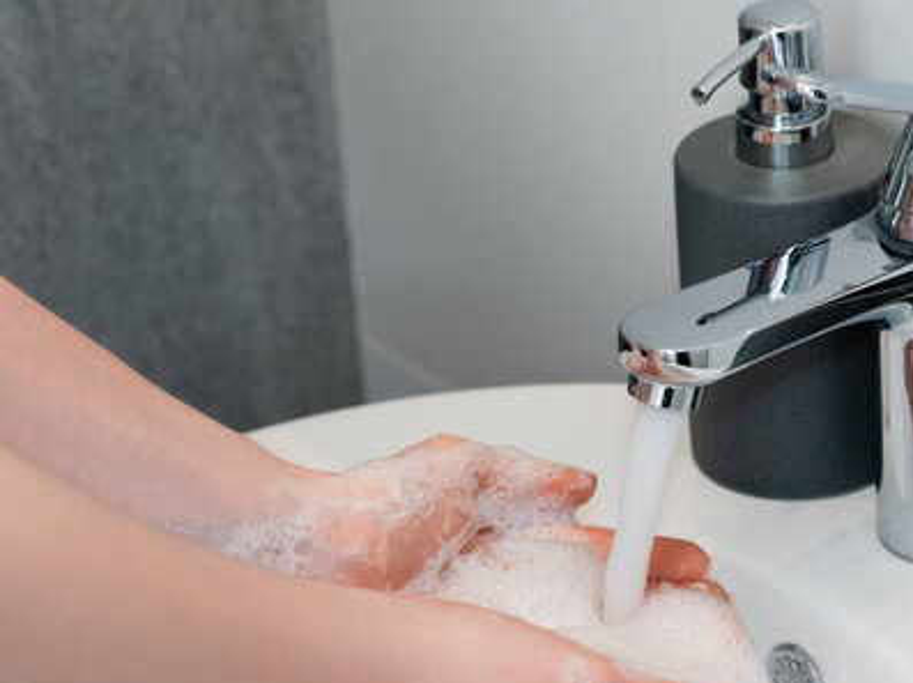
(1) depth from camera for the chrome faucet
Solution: I'd say 90.9 cm.
